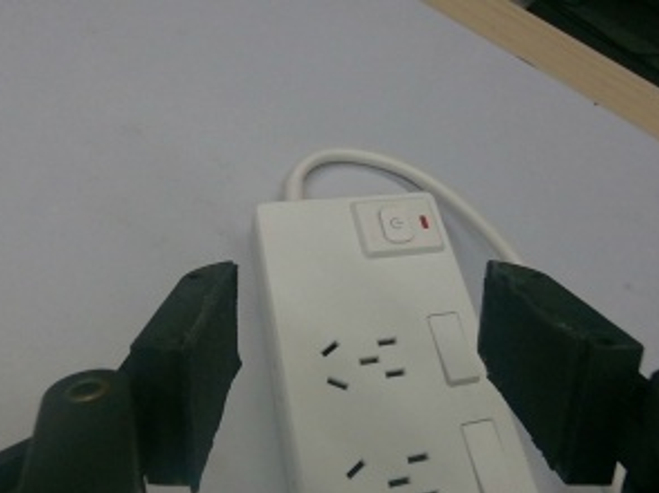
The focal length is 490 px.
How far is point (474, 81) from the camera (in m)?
0.310
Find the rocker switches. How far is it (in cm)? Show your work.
Pixel: (456, 343)
Edge pixels: (445, 315), (467, 381)
Span in the image = sqrt((467 - 445)**2 + (381 - 315)**2) = 70 px
True span ~ 2.7 cm
Depth = focal length * true span / span in the image = 490 * 2.7 / 70 = 18.9 cm
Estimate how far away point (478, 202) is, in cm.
26.4
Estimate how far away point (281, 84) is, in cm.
28.2
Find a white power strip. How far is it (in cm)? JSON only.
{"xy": [395, 379], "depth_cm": 18.5}
